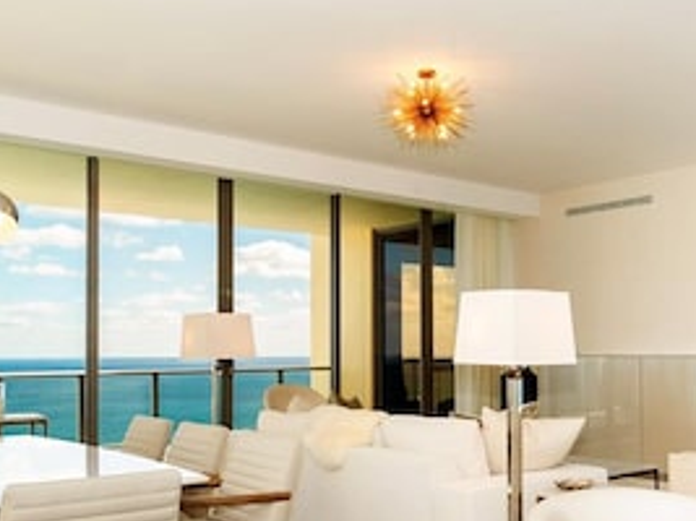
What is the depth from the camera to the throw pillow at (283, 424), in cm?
445.7
